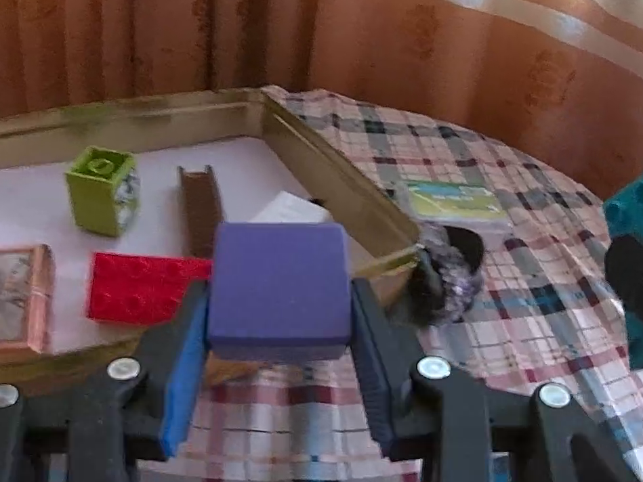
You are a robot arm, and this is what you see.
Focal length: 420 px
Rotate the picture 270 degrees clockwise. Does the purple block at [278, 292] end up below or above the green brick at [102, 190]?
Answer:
above
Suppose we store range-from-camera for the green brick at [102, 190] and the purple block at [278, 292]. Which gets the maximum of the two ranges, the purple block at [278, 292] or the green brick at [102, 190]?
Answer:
the green brick
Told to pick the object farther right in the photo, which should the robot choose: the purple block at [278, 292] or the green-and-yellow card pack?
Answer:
the green-and-yellow card pack
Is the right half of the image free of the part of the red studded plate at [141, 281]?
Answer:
yes
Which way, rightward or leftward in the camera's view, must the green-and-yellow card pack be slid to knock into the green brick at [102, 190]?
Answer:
leftward
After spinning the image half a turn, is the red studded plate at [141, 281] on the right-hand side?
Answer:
yes
